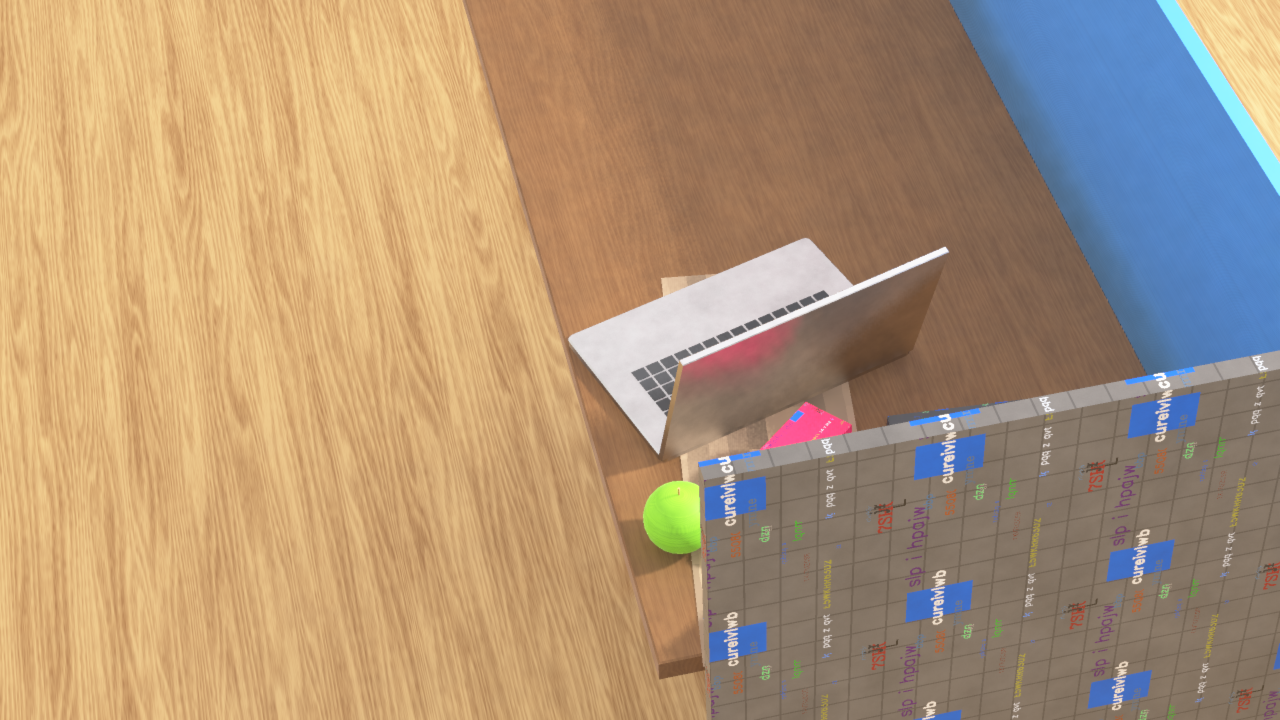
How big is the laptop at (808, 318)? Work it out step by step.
Physical span ≈ 41.4 cm
Opposite edges: (613, 400), (945, 261)
Span in the image = √((945 − 613)² + (400 − 261)²) = 360 px
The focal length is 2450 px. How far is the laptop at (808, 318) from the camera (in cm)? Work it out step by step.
Depth = focal length × physical span / span in the image = 2450 × 41.4 / 360 = 281.8 cm
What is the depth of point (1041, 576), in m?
2.101
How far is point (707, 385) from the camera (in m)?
2.634
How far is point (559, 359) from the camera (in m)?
4.035
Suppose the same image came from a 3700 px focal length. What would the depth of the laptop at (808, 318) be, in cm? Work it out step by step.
Depth = focal length × physical span / span in the image = 3700 × 41.4 / 360 = 425.5 cm
